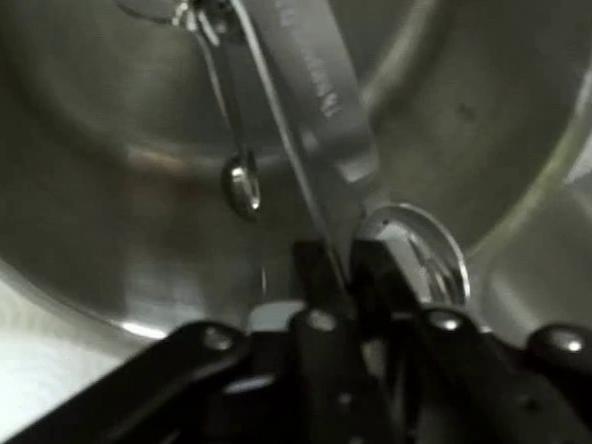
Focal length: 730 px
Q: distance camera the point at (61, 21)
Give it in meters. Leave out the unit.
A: 0.244
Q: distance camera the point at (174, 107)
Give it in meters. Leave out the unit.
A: 0.272
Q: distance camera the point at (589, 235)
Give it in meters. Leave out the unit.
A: 0.316
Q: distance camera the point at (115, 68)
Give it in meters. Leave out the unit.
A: 0.259
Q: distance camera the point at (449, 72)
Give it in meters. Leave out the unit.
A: 0.259
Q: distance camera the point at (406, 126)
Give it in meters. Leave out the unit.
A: 0.266
